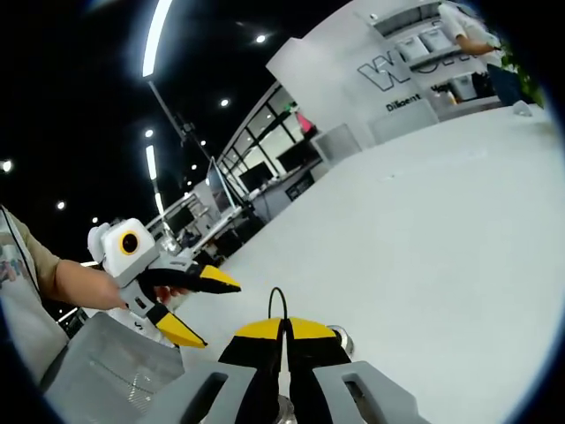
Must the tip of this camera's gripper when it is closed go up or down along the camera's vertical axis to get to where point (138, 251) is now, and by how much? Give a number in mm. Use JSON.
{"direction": "up", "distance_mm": 29}

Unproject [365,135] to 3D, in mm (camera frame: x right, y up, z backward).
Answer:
(1042, 1138, -2046)

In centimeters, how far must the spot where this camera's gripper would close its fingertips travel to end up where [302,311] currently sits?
10.5

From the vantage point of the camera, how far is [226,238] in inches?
131.48

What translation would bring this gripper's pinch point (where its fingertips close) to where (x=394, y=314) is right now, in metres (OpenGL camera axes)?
(0.097, -0.021, -0.011)

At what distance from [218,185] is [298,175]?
5.339 feet

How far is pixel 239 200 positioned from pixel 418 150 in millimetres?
720

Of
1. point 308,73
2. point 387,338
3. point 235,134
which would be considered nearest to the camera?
point 387,338

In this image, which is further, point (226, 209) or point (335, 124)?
point (335, 124)

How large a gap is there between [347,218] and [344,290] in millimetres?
202

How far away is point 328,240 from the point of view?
34.2 cm

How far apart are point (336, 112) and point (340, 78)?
0.488 meters

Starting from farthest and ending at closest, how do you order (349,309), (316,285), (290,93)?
(290,93) → (316,285) → (349,309)

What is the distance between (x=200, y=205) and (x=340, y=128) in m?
3.935

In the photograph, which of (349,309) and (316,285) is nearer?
(349,309)

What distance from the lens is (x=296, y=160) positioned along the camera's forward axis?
322.7 centimetres

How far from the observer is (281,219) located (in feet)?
2.278

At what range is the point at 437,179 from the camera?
266 mm

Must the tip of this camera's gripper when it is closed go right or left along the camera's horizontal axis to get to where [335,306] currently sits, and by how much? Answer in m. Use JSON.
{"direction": "right", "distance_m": 0.053}

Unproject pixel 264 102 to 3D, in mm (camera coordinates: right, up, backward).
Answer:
(-386, 2288, -2978)

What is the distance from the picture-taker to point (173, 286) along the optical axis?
0.665 ft

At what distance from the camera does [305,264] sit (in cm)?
31.5

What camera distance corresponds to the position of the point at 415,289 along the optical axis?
0.465 ft

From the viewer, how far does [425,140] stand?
0.497 metres

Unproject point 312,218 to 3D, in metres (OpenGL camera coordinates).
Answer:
(0.074, 0.015, -0.503)

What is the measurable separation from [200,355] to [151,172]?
3.530 meters
